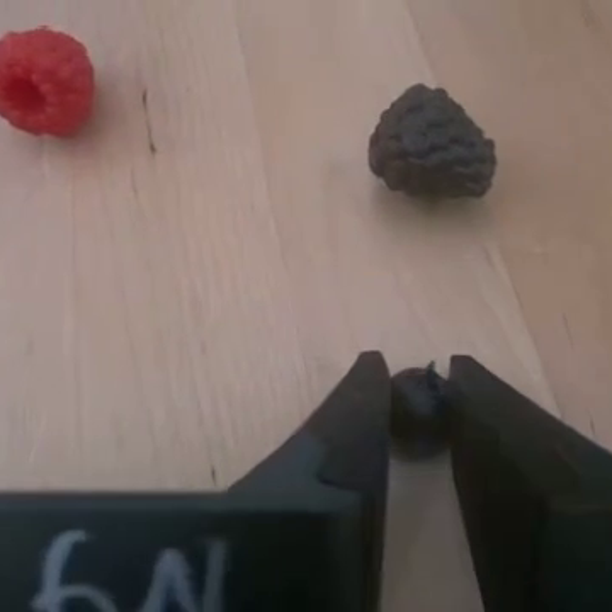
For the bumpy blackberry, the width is 2.4 centimeters.
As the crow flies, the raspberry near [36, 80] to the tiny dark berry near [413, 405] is 10.5 centimeters.
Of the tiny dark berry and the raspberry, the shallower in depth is the tiny dark berry.
